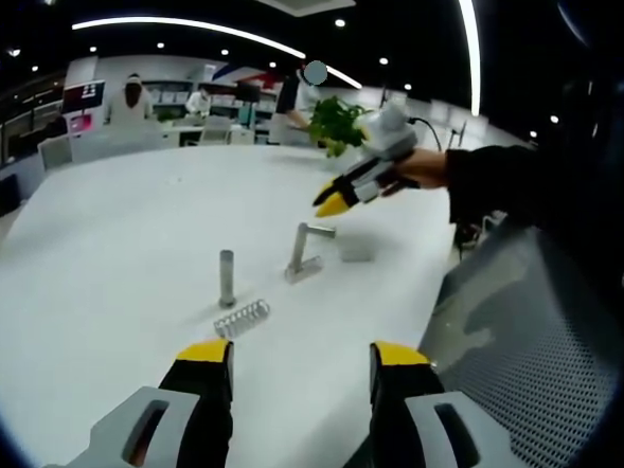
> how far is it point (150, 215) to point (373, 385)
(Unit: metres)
0.393m.
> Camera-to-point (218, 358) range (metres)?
0.081m.
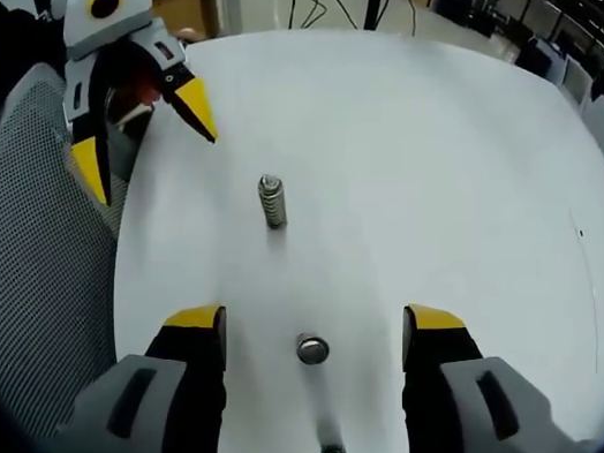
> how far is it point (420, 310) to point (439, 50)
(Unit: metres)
0.538m.
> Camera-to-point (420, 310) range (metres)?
0.095m.
